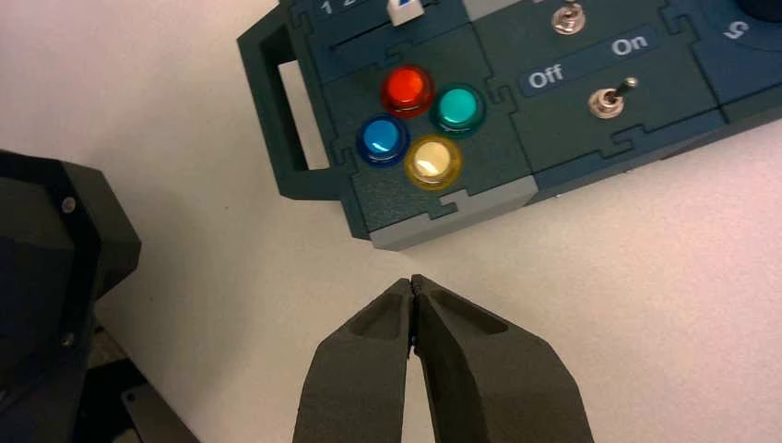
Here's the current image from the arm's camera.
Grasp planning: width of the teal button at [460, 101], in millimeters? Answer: 21 millimeters
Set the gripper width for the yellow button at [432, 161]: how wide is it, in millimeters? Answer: 32 millimeters
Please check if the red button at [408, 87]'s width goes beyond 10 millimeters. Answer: yes
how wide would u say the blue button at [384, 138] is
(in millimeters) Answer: 29 millimeters
